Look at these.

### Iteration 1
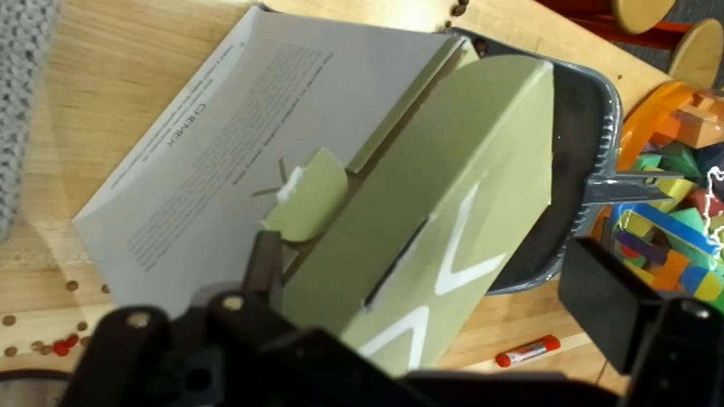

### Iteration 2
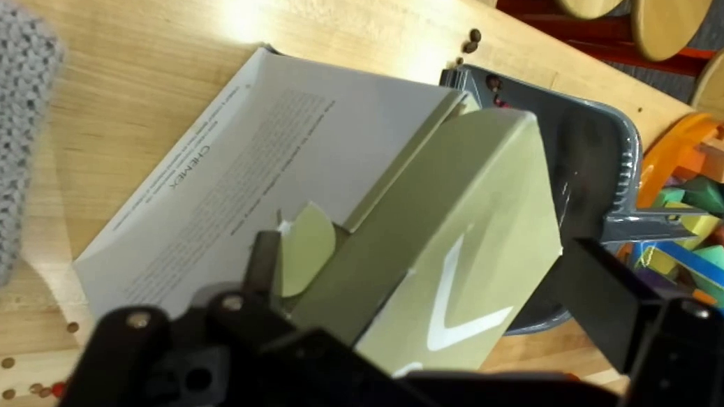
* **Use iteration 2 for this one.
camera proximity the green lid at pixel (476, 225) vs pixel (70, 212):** green lid at pixel (476, 225)
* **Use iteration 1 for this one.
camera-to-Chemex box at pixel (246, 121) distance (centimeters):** 22.9
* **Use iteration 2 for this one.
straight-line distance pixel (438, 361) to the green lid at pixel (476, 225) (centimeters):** 6.0
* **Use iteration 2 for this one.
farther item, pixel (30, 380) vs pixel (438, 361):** pixel (30, 380)
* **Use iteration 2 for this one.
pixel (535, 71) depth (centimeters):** 45.3
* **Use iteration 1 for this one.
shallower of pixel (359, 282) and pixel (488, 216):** pixel (359, 282)
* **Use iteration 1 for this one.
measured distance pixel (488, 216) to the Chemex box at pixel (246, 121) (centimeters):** 11.4
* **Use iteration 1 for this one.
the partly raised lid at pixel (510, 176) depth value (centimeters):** 18.7
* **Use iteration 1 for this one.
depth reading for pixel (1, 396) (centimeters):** 26.4
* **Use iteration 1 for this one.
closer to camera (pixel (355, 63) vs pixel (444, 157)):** pixel (444, 157)
